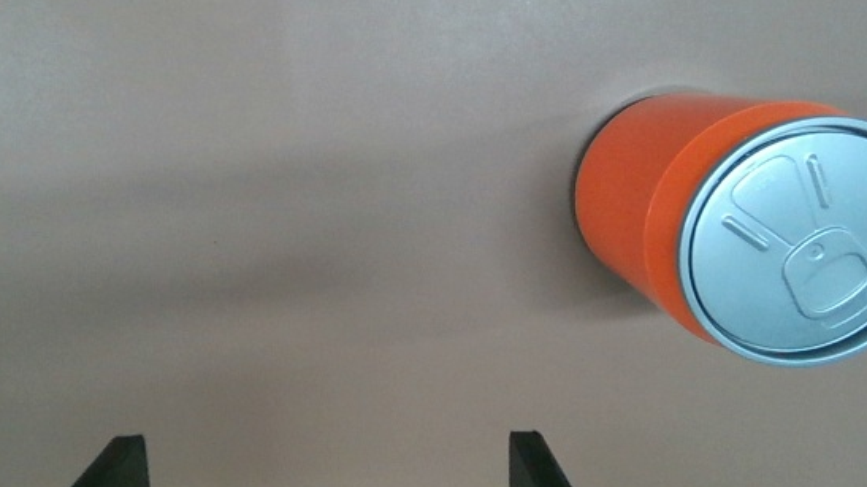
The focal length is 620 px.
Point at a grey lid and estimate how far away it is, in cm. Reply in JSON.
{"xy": [775, 243], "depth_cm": 39.1}
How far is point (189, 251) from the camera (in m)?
0.616
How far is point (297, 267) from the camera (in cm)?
61.6
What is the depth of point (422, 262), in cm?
60.9
